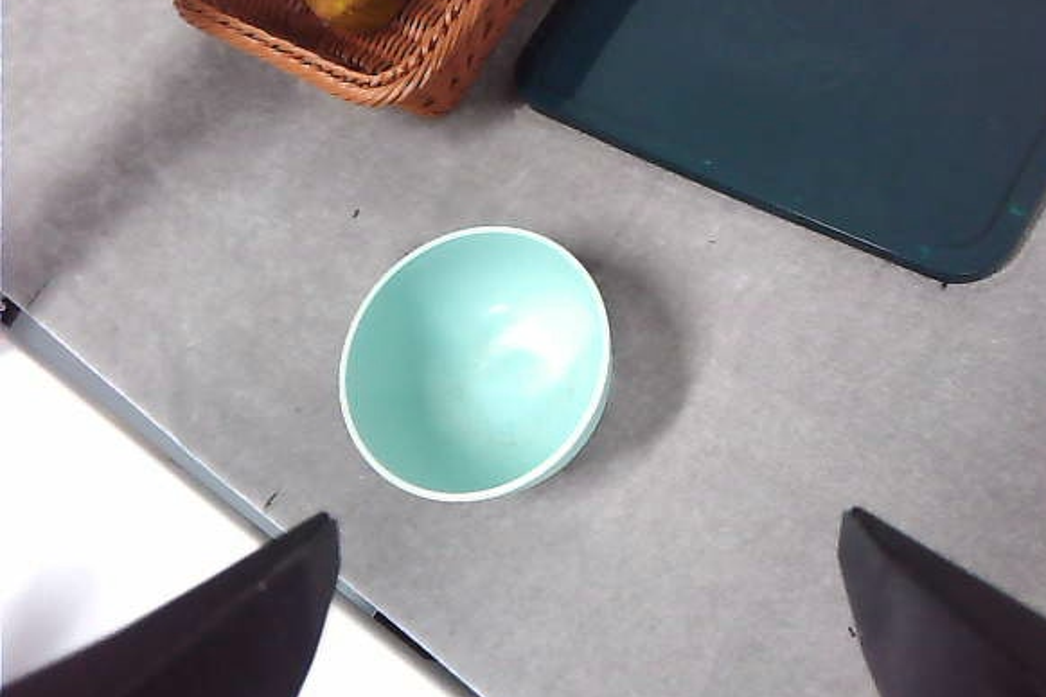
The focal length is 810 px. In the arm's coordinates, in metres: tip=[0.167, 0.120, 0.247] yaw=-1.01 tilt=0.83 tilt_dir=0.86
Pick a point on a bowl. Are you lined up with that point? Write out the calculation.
Bowl: at (477, 365)
Where the gripper would land, going straight down: (757, 640)
Gap right in the picture ≈ -0.125 m
Gap up in the picture ≈ 0.126 m
Picture right, in the arm's axes = (cos(yaw), sin(yaw)) = (cos(-1.01), sin(-1.01)) = (0.532, -0.847)
Picture up, in the arm's axes = (-sin(yaw), cos(yaw)) = (0.847, 0.532)
Move = gap right * picture right + gap up * picture up = -0.125 * (0.532, -0.847) + 0.126 * (0.847, 0.532) = (0.040, 0.173) m
Target = tip + move = (0.167, 0.120) + (0.040, 0.173) = (0.207, 0.293) m
Length of the move = sqrt(0.040^2 + 0.173^2) = 0.178 m
Lined up (within 0.02 m)? 0.178 >= 0.02, so no
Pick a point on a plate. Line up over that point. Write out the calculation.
Plate: at (836, 85)
Where the gripper would land, going straight down: (757, 640)
Gap right in the picture ≈ 0.058 m
Gap up in the picture ≈ 0.252 m
Picture right, in the arm's axes = (cos(yaw), sin(yaw)) = (cos(-1.01), sin(-1.01)) = (0.532, -0.847)
Picture up, in the arm's axes = (-sin(yaw), cos(yaw)) = (0.847, 0.532)
Move = gap right * picture right + gap up * picture up = 0.058 * (0.532, -0.847) + 0.252 * (0.847, 0.532) = (0.244, 0.085) m
Target = tip + move = (0.167, 0.120) + (0.244, 0.085) = (0.411, 0.205) m
Length of the move = sqrt(0.244^2 + 0.085^2) = 0.258 m
Lined up before moving (within 0.02 m)? 0.258 >= 0.02, so no
